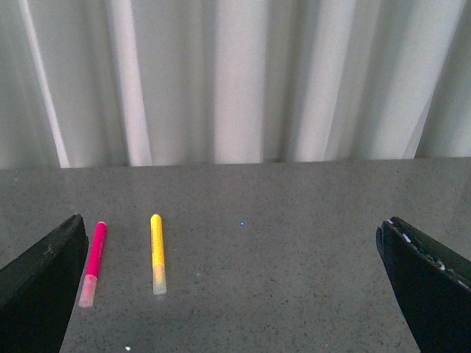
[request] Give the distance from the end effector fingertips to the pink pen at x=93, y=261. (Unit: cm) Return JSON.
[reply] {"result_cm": 39}
